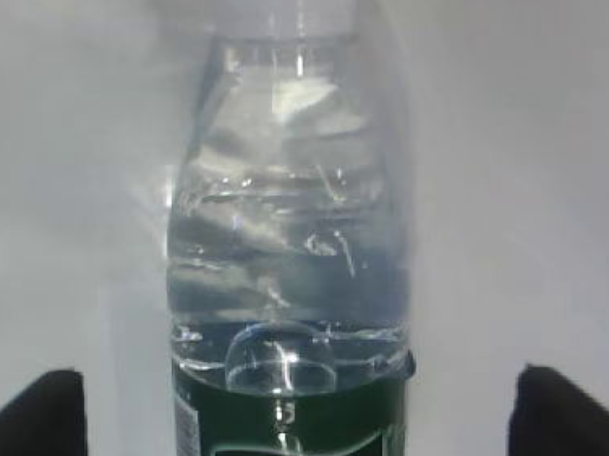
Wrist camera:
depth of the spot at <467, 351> roughly 0.238 m
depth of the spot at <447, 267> roughly 0.229 m
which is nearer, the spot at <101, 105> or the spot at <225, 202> the spot at <225, 202>
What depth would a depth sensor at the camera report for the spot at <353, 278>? roughly 0.190 m
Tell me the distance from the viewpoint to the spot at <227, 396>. roughly 0.183 m
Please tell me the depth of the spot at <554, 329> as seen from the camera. roughly 0.234 m
